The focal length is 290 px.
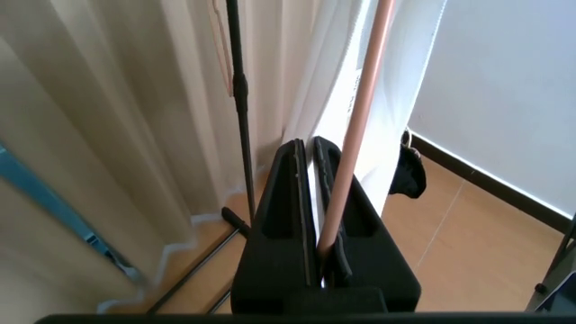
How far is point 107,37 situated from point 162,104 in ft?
0.712

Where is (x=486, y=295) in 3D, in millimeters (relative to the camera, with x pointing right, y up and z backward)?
(742, -496, -1059)

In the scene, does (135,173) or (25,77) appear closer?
(25,77)

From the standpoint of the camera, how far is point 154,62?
66.4 centimetres

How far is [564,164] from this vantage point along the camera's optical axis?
1.042 meters

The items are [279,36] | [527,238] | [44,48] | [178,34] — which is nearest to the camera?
[44,48]

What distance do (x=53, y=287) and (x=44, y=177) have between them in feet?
1.372

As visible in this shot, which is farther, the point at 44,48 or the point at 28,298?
the point at 28,298

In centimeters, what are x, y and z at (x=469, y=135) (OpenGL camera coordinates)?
(78.3, 11.0, -122.8)

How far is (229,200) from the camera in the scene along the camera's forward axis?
1.339 meters

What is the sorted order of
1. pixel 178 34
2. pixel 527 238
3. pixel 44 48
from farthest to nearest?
pixel 527 238
pixel 178 34
pixel 44 48

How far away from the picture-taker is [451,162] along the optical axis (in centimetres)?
136.6

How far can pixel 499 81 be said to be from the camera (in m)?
1.031

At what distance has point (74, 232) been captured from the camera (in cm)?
75.6

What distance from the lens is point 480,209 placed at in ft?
4.224

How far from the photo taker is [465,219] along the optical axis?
4.123 feet

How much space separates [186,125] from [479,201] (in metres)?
1.291

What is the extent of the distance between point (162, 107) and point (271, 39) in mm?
385

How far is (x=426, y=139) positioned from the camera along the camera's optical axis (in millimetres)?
1393

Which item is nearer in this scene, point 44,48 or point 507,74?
point 44,48

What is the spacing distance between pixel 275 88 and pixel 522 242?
3.889 feet

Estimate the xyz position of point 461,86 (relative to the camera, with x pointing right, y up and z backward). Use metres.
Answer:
(0.691, 0.292, -1.134)

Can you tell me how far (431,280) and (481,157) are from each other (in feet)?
1.880
